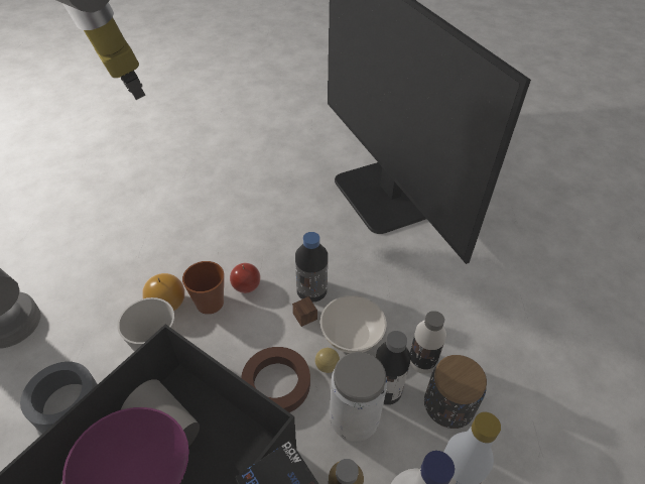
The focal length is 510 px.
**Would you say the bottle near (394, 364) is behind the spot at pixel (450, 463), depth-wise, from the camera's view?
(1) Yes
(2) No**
1

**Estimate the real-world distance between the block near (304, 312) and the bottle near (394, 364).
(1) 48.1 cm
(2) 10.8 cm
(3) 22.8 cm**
3

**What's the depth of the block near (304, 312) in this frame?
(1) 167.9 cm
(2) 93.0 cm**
2

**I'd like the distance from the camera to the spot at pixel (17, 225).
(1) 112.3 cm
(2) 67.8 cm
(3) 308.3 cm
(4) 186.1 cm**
1

